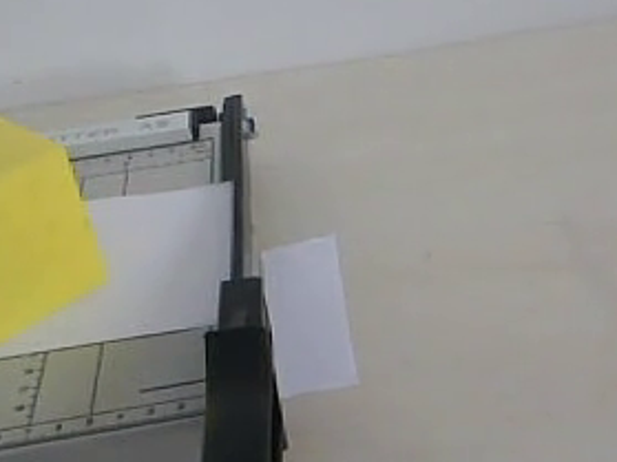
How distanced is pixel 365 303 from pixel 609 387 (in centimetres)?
11.2

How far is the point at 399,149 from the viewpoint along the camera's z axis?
56.7 cm

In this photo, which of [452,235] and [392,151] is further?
[392,151]

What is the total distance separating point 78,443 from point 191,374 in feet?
0.141

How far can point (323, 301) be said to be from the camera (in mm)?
461

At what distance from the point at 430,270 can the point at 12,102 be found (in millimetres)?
331

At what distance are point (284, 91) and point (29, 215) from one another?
278 mm

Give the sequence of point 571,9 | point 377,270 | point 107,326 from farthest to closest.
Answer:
point 571,9, point 377,270, point 107,326

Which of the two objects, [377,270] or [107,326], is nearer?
[107,326]

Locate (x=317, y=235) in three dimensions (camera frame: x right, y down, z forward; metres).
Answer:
(0.004, 0.002, 0.506)

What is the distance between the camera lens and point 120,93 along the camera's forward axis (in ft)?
2.241

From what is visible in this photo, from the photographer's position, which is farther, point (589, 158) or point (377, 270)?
point (589, 158)

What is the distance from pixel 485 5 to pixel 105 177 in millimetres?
272

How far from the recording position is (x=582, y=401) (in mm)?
382

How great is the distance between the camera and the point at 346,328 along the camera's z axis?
0.442m

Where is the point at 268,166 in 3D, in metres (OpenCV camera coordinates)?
(-0.020, -0.033, 0.573)

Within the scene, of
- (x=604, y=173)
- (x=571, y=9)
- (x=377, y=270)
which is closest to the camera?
(x=377, y=270)

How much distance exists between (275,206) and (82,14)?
20.0cm

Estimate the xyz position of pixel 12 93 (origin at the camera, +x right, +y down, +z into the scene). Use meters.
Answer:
(-0.178, -0.082, 0.683)

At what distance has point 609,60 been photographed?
0.619m

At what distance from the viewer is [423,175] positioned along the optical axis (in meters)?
0.539

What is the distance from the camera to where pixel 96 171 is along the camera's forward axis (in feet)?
1.693

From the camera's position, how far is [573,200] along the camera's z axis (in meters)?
0.499
